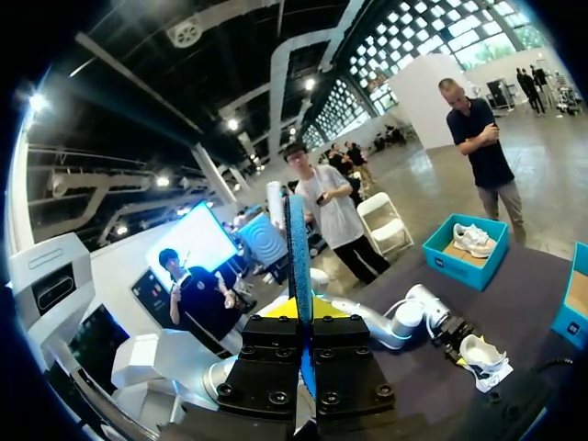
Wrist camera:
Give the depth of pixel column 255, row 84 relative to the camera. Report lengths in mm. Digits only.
4137
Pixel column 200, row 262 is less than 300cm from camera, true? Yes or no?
Yes
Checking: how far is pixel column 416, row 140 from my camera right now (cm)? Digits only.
567.5
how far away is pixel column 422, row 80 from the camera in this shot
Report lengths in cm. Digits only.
353.3
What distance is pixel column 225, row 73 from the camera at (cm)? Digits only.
315.2
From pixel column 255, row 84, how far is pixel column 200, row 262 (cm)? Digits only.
484.1
